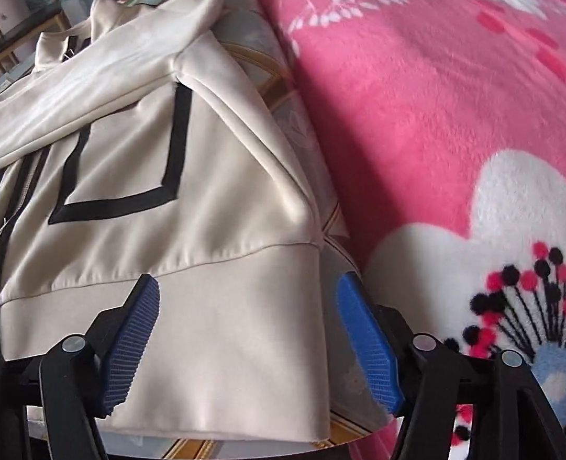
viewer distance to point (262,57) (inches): 9.9
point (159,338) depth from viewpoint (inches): 5.6
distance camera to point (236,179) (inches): 7.0
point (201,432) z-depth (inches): 4.6
